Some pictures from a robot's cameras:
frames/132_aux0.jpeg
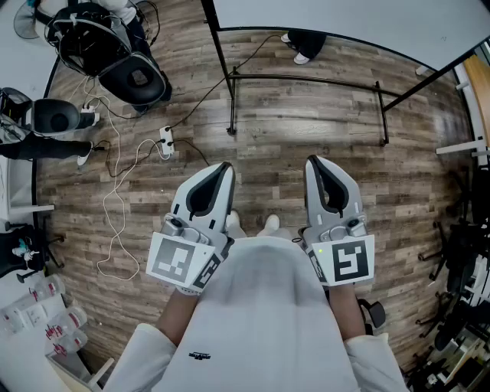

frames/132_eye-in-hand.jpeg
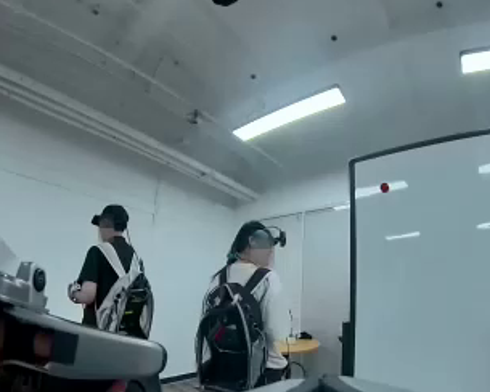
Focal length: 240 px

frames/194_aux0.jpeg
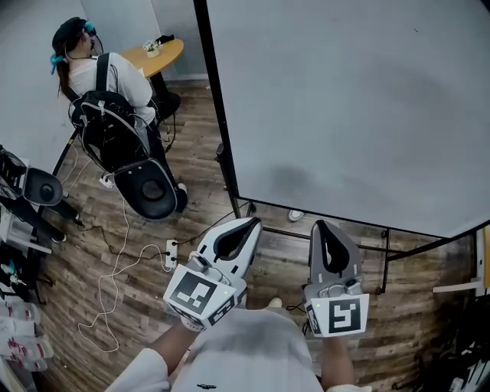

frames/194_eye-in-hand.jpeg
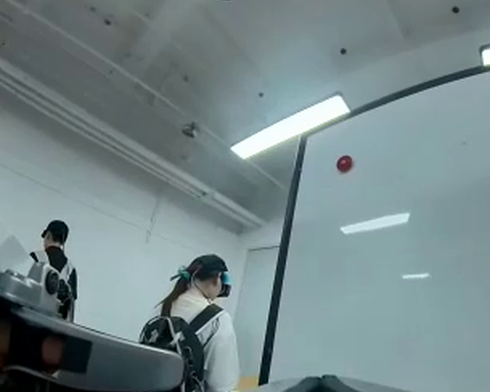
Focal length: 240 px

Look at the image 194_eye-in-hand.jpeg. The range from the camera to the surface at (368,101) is 2.3m.
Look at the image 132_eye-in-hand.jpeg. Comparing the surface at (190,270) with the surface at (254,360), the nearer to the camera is the surface at (254,360).
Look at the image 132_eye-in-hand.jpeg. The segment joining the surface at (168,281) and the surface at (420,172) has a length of 3.0m.
